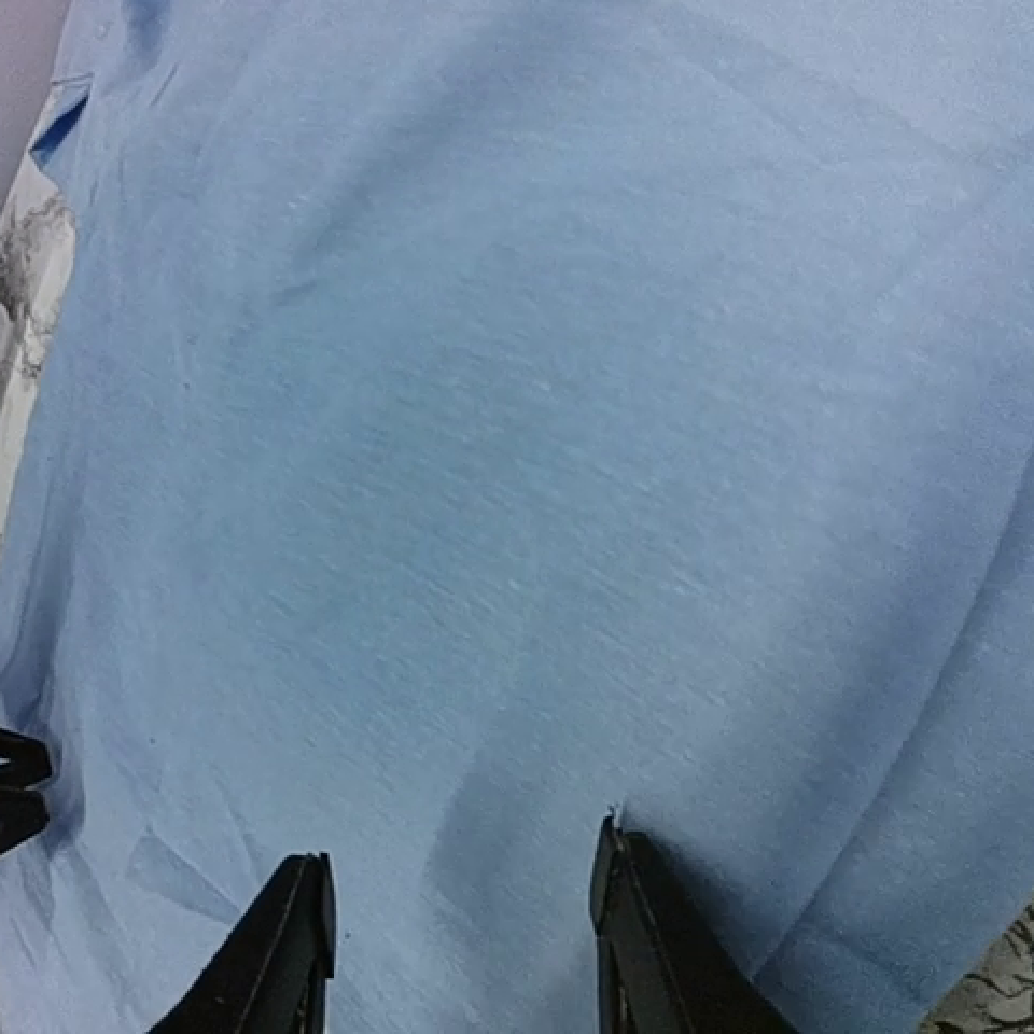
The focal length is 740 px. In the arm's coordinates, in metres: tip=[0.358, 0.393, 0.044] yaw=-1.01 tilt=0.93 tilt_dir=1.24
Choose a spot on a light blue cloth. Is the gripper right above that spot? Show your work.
Light blue cloth: at (587, 408)
Spot straight below the gripper: (531, 856)
Offset right in the picture ≈ 0.014 m
Offset up in the picture ≈ 0.070 m
Picture right, in the arm's axes = (cos(yaw), sin(yaw)) = (cos(-1.01), sin(-1.01)) = (0.532, -0.847)
Picture up, in the arm's axes = (-sin(yaw), cos(yaw)) = (0.847, 0.532)
Move = offset right · picture right + offset up · picture up = 0.014 · (0.532, -0.847) + 0.070 · (0.847, 0.532) = (0.067, 0.025) m
Target = tip + move = (0.358, 0.393) + (0.067, 0.025) = (0.425, 0.418) m
Length of the move = √(0.067² + 0.025²) = 0.072 m
Lined up (within 0.02 m)? 0.072 ≥ 0.02, so no
